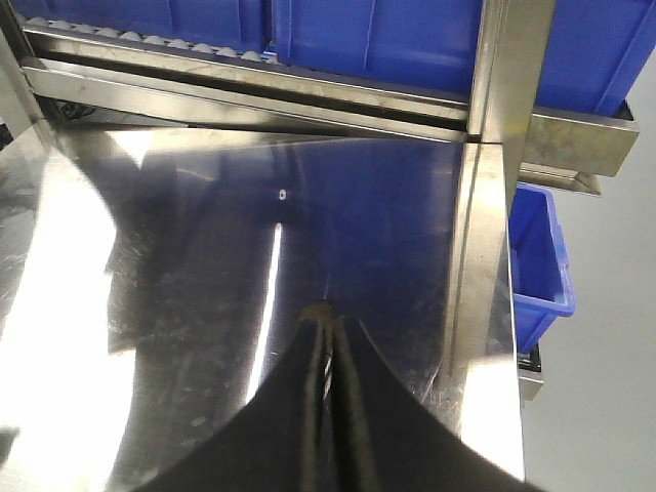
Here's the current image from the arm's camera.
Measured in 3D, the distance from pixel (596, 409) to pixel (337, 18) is 91 centimeters.
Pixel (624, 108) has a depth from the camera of 63 centimeters.
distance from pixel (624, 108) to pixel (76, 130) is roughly 69 centimeters
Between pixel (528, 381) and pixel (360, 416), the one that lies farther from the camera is pixel (528, 381).
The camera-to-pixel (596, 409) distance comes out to 103 centimeters.
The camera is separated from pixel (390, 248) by 47 centimeters.
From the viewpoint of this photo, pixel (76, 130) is 66 centimeters away.
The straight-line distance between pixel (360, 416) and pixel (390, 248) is 40 centimeters.
